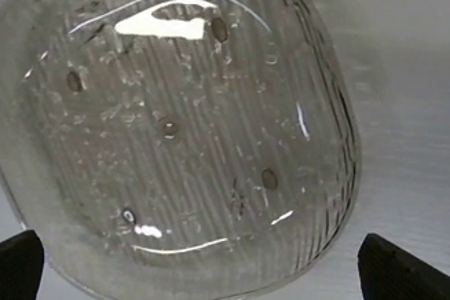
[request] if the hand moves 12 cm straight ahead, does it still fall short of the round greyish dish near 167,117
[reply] Nope
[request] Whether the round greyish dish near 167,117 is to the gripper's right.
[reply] Nope
